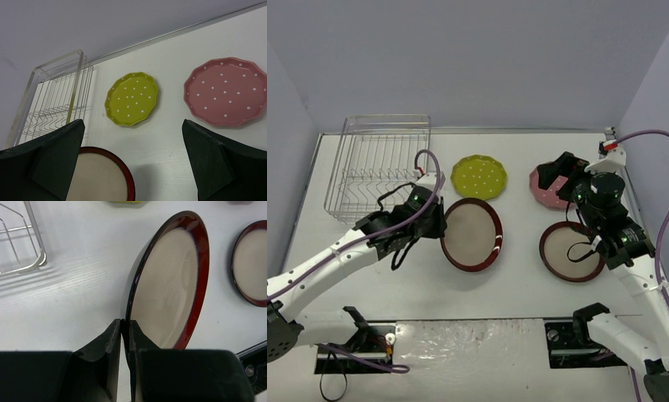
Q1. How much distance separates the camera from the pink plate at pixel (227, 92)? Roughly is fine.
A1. About 42 cm from the camera.

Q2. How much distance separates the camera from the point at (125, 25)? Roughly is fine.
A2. The camera is 59 cm from the point at (125, 25).

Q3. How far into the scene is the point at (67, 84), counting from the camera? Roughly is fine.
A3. I'd estimate 77 cm.

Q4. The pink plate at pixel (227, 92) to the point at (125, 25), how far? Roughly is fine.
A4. The distance is about 41 cm.

